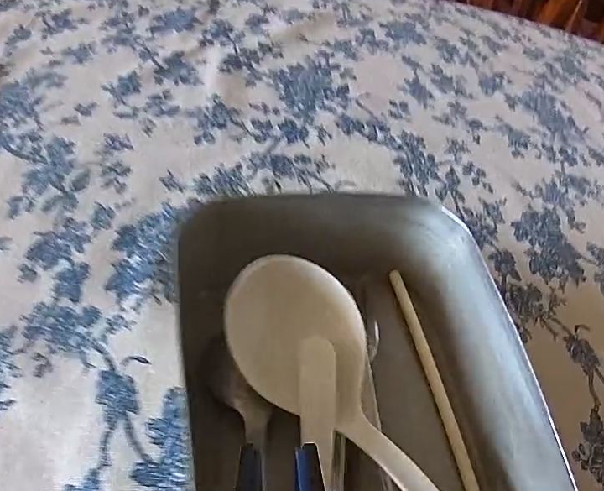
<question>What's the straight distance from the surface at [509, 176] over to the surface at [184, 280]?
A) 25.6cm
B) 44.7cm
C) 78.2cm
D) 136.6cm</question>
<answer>A</answer>
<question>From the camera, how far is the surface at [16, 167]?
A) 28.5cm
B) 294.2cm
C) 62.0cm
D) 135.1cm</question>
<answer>A</answer>
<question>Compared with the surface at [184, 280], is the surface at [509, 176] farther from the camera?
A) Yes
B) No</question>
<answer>A</answer>
